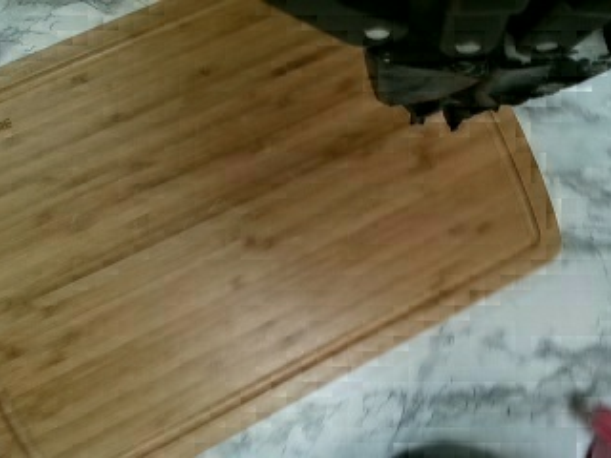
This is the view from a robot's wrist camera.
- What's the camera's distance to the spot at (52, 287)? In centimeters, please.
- The spot at (52, 287) sits about 40.0cm away.
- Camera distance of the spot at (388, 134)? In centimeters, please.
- That's 42.8cm.
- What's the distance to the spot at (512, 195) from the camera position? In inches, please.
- I'd say 16.8in.
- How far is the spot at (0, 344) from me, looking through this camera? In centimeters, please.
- Roughly 39.4cm.
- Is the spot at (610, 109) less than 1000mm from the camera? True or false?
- True.
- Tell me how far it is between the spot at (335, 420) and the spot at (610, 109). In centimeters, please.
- Looks like 32.2cm.
